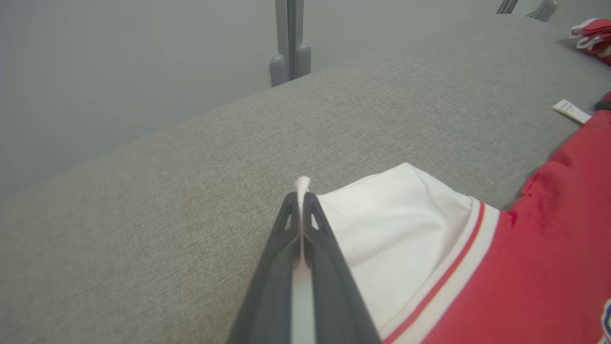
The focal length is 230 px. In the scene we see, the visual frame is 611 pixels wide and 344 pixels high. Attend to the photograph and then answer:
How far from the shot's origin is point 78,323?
118 millimetres

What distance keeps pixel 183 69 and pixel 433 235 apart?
472 millimetres

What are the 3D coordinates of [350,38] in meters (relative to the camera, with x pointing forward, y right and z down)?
(0.597, 0.114, -0.386)

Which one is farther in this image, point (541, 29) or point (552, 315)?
point (541, 29)

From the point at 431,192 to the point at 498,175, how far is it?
7.2 centimetres

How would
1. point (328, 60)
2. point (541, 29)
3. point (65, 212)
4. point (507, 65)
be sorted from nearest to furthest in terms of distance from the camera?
point (65, 212) < point (507, 65) < point (541, 29) < point (328, 60)

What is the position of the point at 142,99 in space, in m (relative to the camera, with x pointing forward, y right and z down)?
(0.403, -0.294, -0.155)

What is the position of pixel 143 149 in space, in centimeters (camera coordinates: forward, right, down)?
(19.2, -13.8, -3.1)

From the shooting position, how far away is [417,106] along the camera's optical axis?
218 mm

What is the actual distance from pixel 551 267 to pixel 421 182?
8.7 centimetres

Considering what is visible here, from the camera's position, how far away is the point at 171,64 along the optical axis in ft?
1.29

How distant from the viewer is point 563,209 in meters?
0.14

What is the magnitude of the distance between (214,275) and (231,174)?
72 mm

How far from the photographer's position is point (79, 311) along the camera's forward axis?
121 mm

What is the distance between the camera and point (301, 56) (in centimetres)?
54.5

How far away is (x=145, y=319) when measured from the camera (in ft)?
0.39

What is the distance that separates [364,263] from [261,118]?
15.0 centimetres

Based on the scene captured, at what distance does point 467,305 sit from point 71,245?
0.24 metres

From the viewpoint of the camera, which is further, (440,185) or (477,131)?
(477,131)

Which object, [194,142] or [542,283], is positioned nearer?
[542,283]

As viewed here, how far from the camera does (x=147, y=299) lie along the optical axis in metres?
0.12

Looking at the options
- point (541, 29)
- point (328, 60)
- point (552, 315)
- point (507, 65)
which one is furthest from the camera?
point (328, 60)

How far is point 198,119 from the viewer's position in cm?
21.6
